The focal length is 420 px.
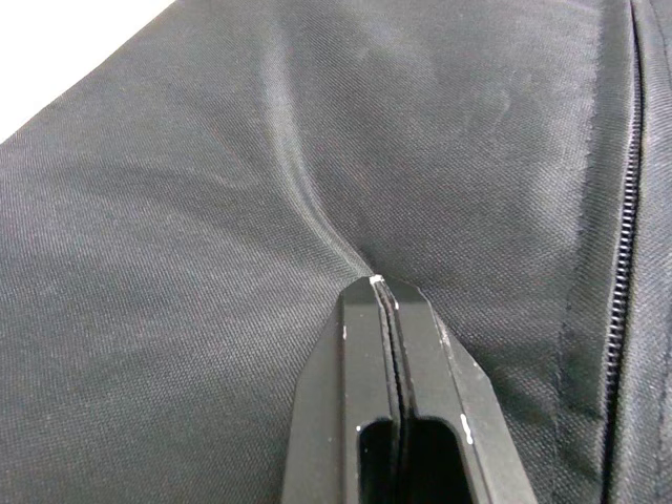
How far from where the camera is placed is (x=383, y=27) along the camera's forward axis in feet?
0.438

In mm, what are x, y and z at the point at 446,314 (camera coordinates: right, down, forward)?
(24, 14, 88)

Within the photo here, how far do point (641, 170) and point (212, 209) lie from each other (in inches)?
4.07

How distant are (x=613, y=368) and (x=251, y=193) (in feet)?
0.300

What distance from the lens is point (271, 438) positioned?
0.265 feet

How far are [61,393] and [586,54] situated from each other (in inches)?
6.26

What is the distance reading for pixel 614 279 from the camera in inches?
3.15

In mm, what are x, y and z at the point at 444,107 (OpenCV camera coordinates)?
(30, -40, 114)

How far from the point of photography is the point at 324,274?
10.2 cm

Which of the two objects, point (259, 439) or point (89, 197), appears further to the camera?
point (89, 197)

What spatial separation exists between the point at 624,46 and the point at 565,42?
15 millimetres

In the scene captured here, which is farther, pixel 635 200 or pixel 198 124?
pixel 198 124

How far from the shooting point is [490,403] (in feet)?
0.206

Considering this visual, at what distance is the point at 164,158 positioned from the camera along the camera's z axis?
121 millimetres

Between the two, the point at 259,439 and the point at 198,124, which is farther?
the point at 198,124

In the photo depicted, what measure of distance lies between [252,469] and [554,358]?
6.2cm

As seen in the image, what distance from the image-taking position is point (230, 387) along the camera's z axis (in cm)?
8.7

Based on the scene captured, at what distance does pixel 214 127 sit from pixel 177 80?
28 mm

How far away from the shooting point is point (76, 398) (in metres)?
0.089

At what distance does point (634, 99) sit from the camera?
100mm

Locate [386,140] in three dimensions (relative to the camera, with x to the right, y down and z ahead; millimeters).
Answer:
(14, -30, 112)
